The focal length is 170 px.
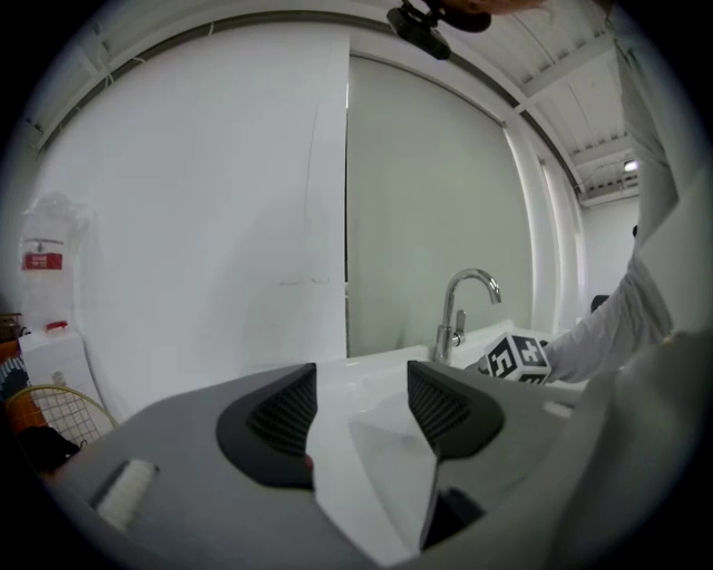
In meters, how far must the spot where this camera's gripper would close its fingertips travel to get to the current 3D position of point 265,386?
0.070

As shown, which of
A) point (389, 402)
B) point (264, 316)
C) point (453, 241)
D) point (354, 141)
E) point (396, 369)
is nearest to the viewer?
point (389, 402)

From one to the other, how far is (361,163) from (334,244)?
384 mm

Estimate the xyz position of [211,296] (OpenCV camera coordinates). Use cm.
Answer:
(-32.5, 3.0, 30.2)

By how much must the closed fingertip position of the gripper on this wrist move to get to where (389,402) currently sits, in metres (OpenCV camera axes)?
(0.053, 0.182, 0.179)

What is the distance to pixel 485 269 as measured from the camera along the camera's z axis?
0.706 m

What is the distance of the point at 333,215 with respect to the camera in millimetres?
368

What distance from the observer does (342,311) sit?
377 mm

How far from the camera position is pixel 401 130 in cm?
57.8

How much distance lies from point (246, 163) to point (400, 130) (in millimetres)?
647

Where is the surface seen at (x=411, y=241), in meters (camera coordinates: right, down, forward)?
(0.192, -0.153, 0.581)

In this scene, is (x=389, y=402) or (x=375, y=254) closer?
(x=389, y=402)

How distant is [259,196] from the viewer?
32.5 centimetres

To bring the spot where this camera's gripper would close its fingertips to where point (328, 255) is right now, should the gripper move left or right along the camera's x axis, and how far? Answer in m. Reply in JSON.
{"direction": "left", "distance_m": 0.075}

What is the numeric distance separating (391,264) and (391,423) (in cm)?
44.7

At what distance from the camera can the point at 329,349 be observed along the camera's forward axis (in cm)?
37.0

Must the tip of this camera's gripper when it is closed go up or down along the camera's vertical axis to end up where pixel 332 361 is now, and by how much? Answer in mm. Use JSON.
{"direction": "down", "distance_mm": 130}

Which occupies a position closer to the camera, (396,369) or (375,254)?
(396,369)

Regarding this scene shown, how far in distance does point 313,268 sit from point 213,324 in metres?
0.264

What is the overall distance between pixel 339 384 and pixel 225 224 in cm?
44.1

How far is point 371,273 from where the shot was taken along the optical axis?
21.18 inches

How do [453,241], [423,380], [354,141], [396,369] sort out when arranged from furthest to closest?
[453,241], [354,141], [396,369], [423,380]

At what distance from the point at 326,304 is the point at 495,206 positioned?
3.442ft

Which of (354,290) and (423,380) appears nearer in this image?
(423,380)

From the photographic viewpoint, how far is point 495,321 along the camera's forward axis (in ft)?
2.419

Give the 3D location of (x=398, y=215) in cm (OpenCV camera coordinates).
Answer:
(14.2, -24.2, 56.6)

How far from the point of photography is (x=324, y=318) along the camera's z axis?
36.7 centimetres
